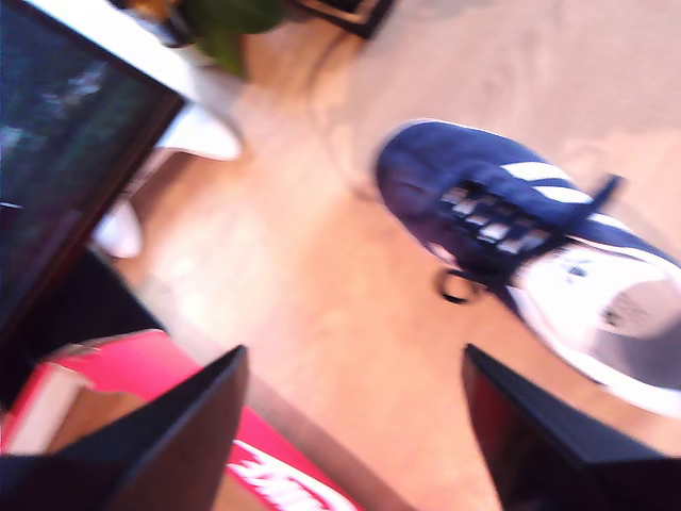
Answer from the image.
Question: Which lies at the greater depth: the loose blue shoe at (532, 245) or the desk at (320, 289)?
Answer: desk

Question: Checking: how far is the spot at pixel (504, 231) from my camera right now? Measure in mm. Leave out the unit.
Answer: 286

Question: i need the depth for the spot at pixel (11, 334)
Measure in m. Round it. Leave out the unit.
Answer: 0.34

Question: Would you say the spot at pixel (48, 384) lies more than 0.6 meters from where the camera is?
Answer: no

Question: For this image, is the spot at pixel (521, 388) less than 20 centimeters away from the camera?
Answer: yes

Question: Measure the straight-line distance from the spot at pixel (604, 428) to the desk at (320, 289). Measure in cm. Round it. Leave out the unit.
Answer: 32

